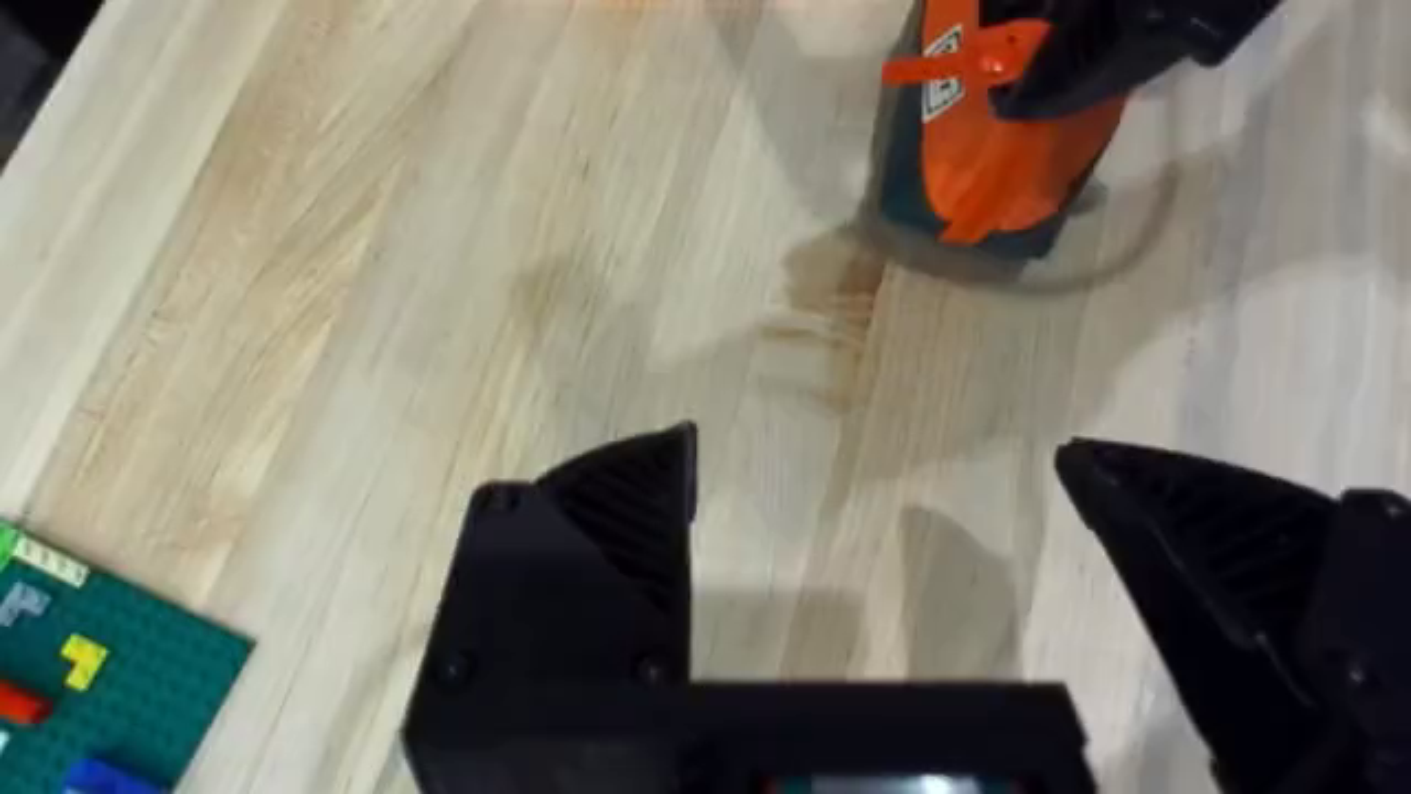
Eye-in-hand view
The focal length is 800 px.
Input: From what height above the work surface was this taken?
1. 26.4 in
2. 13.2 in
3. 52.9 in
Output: 2
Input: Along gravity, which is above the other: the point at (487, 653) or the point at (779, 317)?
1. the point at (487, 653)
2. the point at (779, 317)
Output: 1
